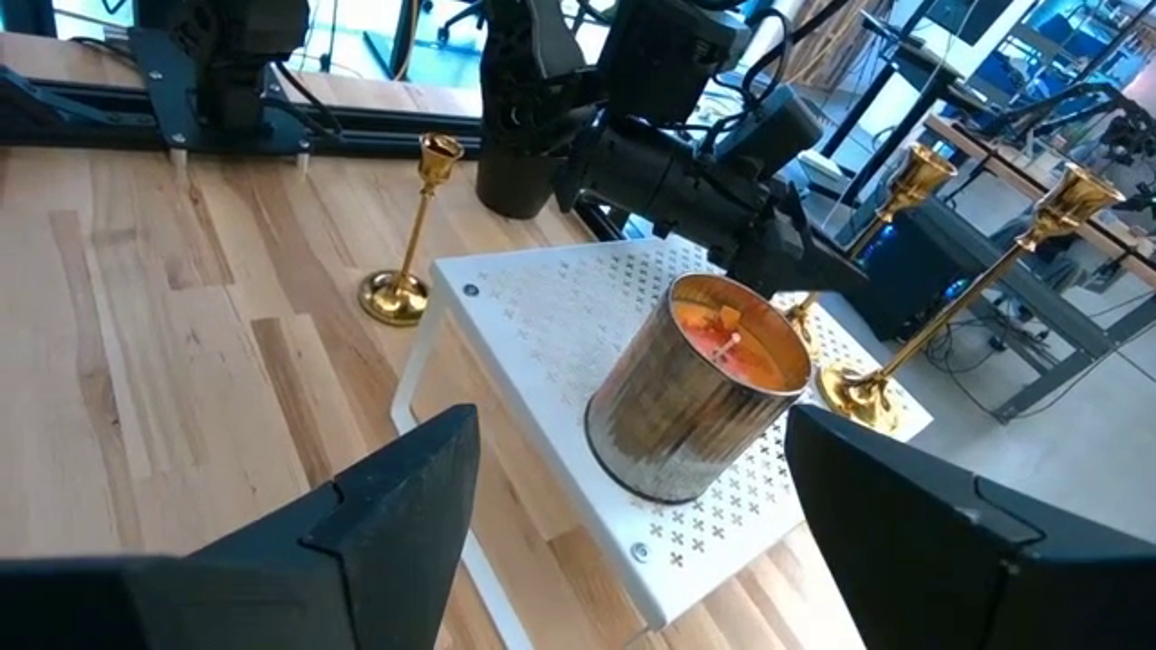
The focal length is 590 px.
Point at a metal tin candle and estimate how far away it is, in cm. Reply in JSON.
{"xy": [708, 378], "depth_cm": 23.8}
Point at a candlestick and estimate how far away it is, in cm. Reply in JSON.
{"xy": [391, 291], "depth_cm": 51.7}
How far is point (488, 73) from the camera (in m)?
0.381
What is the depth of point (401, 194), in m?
0.639
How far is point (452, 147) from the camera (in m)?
0.440
